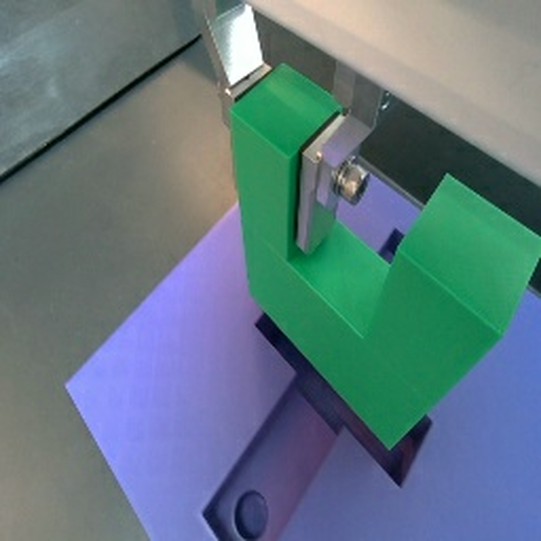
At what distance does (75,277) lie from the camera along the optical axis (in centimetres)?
28.8

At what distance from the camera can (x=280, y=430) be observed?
20.0cm

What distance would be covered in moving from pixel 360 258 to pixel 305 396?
9.4cm

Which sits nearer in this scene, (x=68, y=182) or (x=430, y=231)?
(x=430, y=231)

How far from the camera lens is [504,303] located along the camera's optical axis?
85mm

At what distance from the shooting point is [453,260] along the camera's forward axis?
0.300ft

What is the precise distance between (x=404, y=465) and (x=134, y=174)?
30.6 cm

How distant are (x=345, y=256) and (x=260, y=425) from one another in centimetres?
8.6

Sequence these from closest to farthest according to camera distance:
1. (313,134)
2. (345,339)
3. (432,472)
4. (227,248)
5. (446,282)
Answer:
(446,282), (313,134), (345,339), (432,472), (227,248)

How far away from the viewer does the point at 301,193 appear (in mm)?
124

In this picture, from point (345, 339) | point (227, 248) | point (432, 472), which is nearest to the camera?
point (345, 339)

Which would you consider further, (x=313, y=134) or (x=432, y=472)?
(x=432, y=472)

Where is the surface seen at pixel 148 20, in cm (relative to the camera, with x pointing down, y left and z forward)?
(-23.3, 14.3, 40.5)

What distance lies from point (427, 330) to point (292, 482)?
0.397 ft

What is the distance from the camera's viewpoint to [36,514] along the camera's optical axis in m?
0.21

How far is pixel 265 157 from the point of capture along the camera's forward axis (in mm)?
120

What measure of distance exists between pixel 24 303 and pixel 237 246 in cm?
19.5

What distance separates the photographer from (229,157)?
0.34 meters

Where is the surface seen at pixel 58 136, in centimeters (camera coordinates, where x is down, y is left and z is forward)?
(-11.1, 22.8, 36.2)

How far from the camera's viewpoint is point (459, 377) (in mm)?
102

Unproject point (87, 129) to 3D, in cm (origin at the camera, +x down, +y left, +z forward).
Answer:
(-11.9, 20.0, 37.0)

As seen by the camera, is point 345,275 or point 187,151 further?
point 187,151

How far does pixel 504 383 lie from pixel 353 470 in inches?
3.79
